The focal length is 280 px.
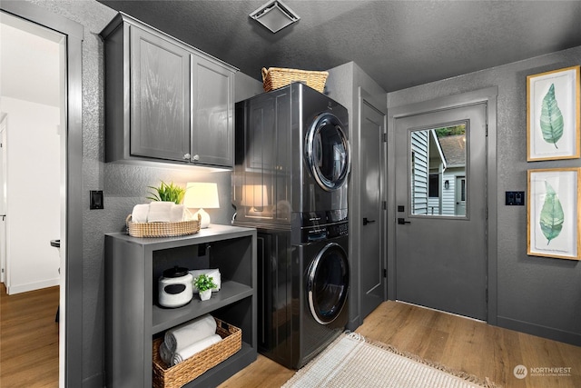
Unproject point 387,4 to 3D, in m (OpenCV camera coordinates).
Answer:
(0.60, -1.18, 1.75)

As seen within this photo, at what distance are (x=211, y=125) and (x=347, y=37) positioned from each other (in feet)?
3.99

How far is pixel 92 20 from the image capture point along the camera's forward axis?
1.67 m

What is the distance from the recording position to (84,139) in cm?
163

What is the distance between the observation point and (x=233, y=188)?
239 cm

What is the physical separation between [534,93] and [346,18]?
5.90ft

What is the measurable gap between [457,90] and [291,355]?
9.36ft

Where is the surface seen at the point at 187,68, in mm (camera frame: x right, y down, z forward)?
(-656, -798, 1786)

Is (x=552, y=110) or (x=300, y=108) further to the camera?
(x=552, y=110)

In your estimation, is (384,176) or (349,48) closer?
(349,48)

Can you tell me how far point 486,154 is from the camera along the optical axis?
8.72ft

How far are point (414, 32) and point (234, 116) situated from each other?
1.47 metres

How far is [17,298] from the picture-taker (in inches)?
130

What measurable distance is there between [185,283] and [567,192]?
9.77 feet

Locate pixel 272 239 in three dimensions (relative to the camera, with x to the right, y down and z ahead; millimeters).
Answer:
(-128, 328, 2029)

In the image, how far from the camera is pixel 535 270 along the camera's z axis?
2416 mm

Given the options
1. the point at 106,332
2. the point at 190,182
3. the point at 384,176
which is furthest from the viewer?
the point at 384,176

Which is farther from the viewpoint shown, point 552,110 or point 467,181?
point 467,181

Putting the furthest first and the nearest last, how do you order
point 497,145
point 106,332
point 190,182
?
point 497,145
point 190,182
point 106,332

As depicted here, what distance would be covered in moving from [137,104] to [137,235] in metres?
0.73

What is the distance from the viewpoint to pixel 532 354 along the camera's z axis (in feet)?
6.93

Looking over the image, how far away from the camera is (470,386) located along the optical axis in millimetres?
1749

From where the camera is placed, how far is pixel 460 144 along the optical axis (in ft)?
9.25
